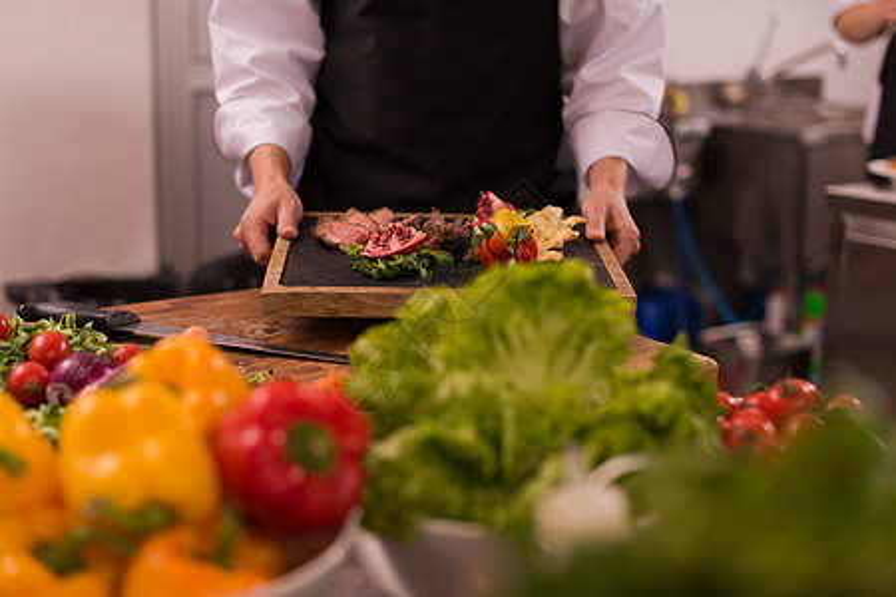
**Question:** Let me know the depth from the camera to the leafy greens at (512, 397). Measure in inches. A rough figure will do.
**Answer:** 36 inches

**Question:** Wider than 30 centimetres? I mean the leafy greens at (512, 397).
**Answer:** no

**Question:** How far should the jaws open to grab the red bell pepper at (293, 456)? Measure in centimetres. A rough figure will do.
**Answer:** 8 centimetres

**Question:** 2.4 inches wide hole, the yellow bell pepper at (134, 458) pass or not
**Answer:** no

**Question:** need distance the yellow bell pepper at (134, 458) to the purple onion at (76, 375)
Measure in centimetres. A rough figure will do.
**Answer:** 33 centimetres

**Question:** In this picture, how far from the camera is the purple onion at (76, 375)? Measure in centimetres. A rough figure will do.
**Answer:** 114 centimetres

